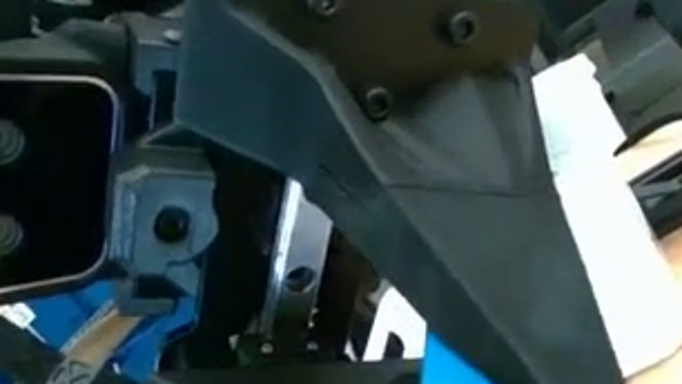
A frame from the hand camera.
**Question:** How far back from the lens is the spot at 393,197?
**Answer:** 9.4 centimeters

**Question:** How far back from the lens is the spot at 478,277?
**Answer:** 8.5 centimeters

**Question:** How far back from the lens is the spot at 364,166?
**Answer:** 9.9 centimeters

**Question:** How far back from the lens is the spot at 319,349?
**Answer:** 16.1 centimeters

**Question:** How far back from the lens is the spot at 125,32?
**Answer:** 14.8 centimeters

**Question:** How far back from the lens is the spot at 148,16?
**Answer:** 15.3 centimeters

